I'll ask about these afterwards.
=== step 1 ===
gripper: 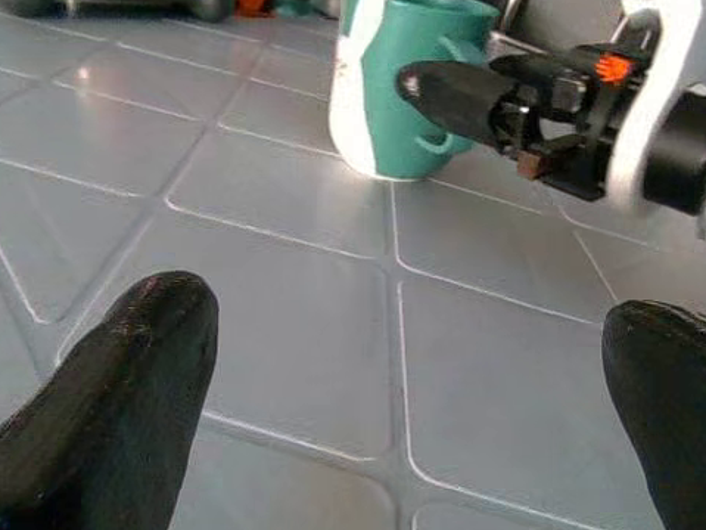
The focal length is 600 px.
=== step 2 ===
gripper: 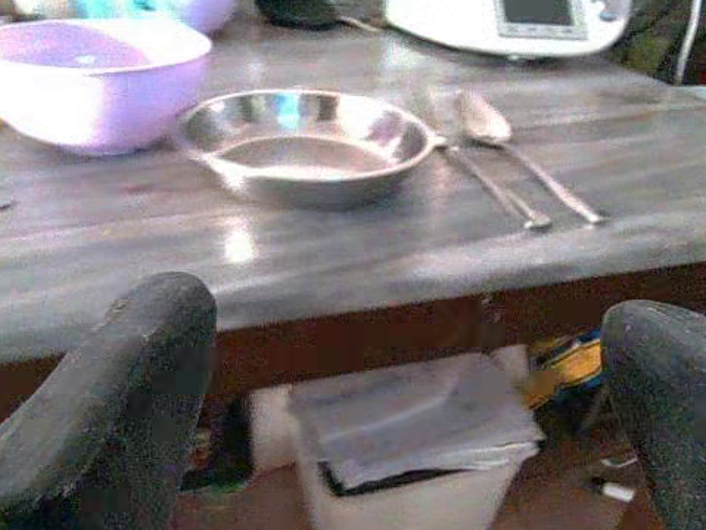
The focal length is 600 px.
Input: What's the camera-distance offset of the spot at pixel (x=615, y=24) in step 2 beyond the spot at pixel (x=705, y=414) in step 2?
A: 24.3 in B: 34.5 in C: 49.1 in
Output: A
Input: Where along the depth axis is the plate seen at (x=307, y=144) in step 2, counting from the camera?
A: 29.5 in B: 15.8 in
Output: B
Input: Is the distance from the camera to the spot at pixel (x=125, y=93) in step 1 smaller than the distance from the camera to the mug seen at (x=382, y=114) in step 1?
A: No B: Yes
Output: A
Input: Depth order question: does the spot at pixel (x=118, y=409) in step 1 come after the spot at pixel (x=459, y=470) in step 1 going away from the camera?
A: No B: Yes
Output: A
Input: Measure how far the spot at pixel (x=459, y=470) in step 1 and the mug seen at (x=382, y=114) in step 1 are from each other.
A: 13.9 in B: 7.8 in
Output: B
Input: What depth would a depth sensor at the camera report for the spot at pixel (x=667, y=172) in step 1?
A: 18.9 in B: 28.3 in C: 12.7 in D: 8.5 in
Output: D
